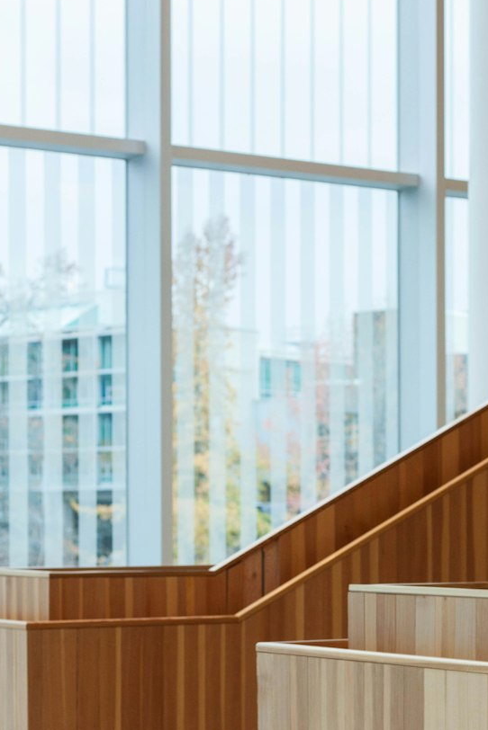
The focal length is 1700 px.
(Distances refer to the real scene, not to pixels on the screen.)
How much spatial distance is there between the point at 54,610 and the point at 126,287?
95.2 inches

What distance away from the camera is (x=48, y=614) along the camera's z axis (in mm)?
4470

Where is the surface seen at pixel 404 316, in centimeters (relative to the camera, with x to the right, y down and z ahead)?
(71, -22, 756)

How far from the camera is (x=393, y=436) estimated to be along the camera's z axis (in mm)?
7536

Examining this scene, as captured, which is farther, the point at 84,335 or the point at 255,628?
the point at 84,335

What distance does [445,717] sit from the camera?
2.95 meters

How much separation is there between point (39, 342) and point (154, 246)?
579 mm

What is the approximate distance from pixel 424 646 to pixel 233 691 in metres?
1.42

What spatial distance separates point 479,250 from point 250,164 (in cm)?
111

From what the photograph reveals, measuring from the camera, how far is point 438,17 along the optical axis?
7.48 metres

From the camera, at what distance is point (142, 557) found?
6650mm

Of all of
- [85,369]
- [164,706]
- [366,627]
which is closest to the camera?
[366,627]

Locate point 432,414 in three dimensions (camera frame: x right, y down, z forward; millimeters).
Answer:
(830, 219, 7482)

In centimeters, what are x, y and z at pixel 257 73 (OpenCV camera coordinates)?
(6, -121, 714)

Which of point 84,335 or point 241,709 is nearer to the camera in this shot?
point 241,709

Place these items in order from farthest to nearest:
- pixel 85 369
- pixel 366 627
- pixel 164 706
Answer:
pixel 85 369, pixel 164 706, pixel 366 627

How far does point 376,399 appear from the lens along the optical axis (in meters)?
7.49

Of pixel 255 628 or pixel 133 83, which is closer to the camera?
pixel 255 628

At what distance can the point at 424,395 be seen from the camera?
24.7 feet

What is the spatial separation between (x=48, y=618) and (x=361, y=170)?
3.37 m

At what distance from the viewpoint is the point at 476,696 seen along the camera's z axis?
9.43ft

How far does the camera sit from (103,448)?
663 cm

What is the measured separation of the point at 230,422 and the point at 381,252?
111 cm
